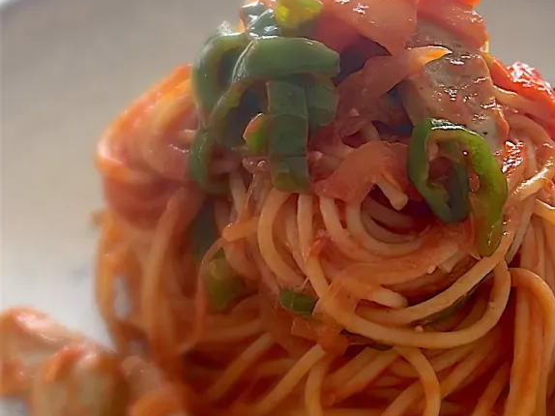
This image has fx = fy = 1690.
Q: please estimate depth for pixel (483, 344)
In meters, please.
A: 0.396 m
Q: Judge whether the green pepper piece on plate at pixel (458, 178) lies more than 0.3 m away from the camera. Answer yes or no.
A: yes
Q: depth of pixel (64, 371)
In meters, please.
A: 0.369 m
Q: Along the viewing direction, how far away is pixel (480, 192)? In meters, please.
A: 0.371 m
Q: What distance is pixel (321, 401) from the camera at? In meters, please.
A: 0.387 m
